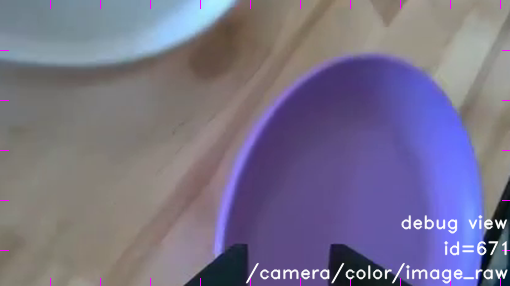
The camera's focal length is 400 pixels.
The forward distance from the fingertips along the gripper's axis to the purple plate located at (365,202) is 0.12 meters.
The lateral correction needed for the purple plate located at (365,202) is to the right.
